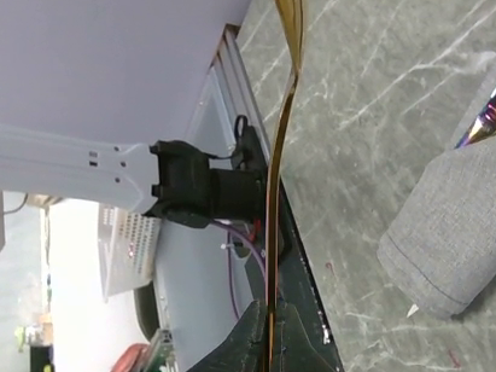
- If the gripper moves 0.2m in the direction it points, is it still short of the grey napkin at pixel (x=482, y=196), or not? Write 1 for yes and 0 for no.
- 0
- Right or left: which way to slide the gripper toward the grey napkin?
- right
